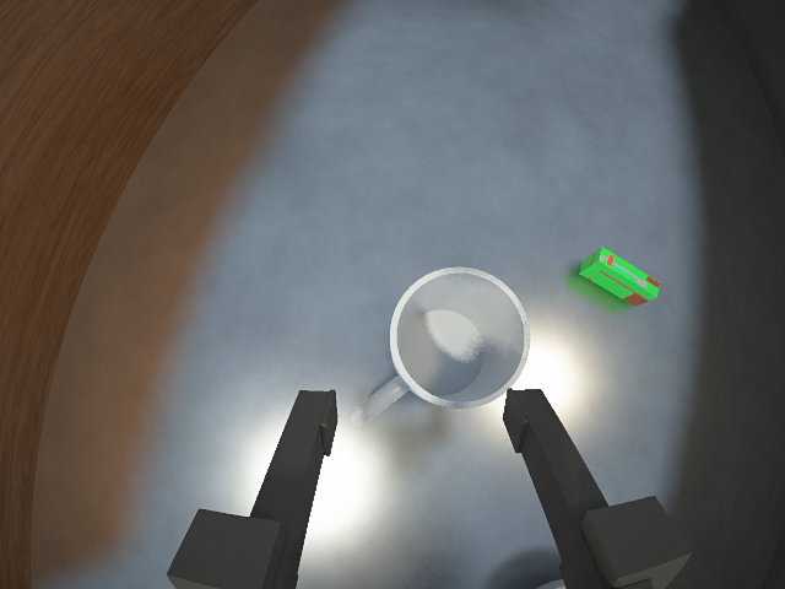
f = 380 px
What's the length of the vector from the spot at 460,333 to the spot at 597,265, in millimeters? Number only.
119

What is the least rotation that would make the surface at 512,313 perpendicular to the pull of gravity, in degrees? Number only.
89

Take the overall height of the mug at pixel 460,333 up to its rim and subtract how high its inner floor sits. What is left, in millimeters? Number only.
80

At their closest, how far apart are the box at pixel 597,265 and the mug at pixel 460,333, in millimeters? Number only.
96

